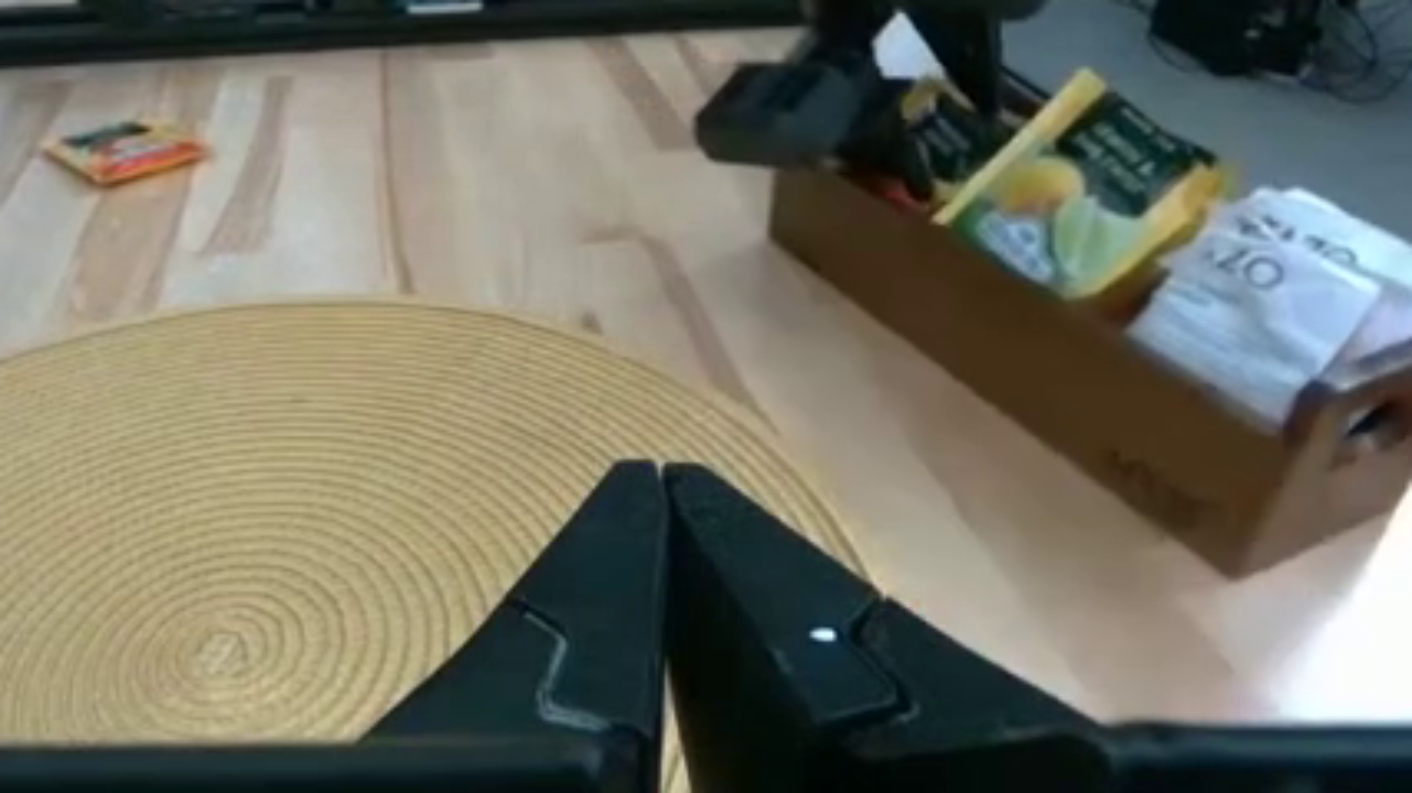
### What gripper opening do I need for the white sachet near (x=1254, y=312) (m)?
0.048 m

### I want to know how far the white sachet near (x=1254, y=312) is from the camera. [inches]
11.0 in

